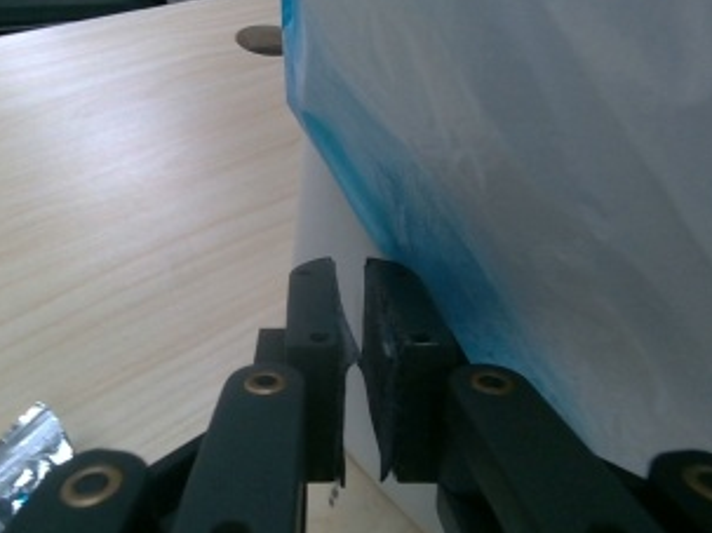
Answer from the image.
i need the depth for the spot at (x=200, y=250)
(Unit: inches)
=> 9
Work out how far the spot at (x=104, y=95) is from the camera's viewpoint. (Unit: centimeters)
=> 29
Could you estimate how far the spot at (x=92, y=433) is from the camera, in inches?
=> 6
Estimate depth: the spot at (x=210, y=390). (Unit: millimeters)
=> 183
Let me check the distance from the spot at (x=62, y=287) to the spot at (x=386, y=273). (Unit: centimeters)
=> 16
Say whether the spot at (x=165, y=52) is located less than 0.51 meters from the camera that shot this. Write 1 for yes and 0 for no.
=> 1
